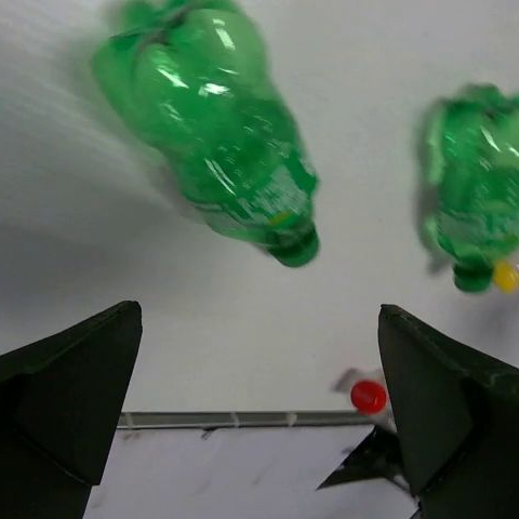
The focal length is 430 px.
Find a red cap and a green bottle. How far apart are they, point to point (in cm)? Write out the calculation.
Red cap: pixel (369, 395), depth ~ 37.8 cm
Green bottle: pixel (184, 76), depth ~ 14.2 cm
Offset across the image ~ 21.5 cm
Depth offset = 37.8 - 14.2 = 23.6 cm
Total distance = sqrt(offset across the image**2 + depth offset**2) = sqrt(21.5**2 + 23.6**2) = 31.9 cm
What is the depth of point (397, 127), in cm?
27.0
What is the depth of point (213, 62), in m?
0.146
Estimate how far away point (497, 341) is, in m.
0.530
